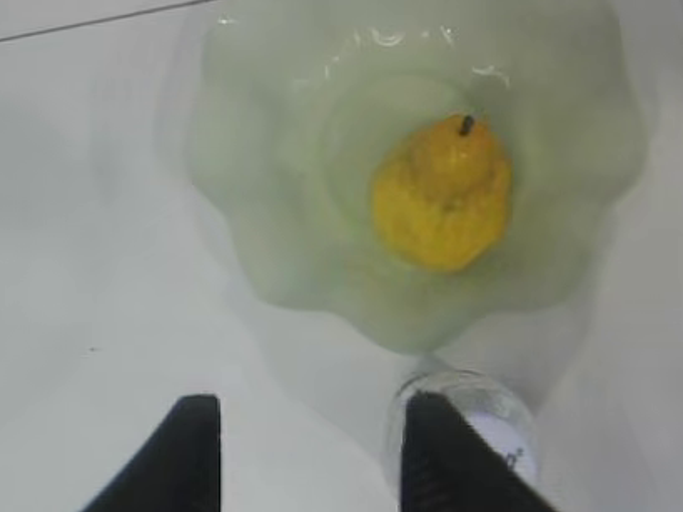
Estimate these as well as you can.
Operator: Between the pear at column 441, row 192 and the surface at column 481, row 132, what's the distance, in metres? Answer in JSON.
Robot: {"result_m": 0.032}
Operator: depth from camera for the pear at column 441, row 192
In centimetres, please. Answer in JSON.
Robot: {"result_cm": 37.0}
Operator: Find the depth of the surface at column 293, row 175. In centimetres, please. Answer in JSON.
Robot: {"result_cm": 44.4}
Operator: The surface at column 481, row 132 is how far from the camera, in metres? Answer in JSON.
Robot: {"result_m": 0.361}
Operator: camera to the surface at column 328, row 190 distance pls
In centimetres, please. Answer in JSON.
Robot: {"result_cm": 44.5}
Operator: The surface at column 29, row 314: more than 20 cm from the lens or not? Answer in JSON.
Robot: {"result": true}
